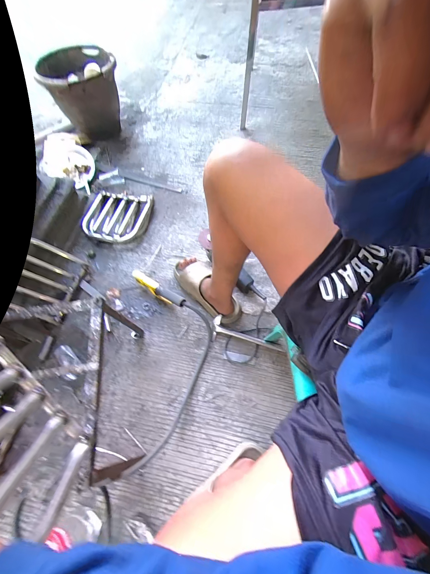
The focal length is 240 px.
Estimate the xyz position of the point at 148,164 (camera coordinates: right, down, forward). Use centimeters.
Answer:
(-32.7, -59.7, 119.5)

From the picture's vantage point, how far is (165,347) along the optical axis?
0.815 meters

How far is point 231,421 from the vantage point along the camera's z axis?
71.8cm

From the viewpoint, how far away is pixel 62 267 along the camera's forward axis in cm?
87.7

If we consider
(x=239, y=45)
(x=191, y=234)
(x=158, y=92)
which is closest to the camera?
(x=191, y=234)

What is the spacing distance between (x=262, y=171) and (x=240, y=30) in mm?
2069

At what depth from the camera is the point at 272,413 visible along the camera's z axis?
2.363 feet

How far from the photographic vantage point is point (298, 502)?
26.6 cm

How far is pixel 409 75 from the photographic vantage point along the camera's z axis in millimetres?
74

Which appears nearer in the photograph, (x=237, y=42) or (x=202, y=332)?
(x=202, y=332)

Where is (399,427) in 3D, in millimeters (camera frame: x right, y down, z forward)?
(163, 124, 215)

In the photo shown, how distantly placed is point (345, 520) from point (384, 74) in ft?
1.206

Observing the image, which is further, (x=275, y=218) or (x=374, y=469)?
(x=275, y=218)

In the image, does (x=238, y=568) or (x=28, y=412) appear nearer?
(x=238, y=568)

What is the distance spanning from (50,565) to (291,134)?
1.452 metres

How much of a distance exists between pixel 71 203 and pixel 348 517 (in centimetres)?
115.3

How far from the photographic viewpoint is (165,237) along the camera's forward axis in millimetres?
1009

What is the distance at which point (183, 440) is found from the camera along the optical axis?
2.290ft

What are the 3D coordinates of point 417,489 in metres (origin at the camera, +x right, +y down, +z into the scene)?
(0.158, 0.157, 0.190)

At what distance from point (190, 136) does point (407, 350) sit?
4.528ft

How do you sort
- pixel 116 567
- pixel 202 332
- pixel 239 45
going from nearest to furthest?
pixel 116 567
pixel 202 332
pixel 239 45

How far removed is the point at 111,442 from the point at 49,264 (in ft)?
2.007

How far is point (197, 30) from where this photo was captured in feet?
5.899
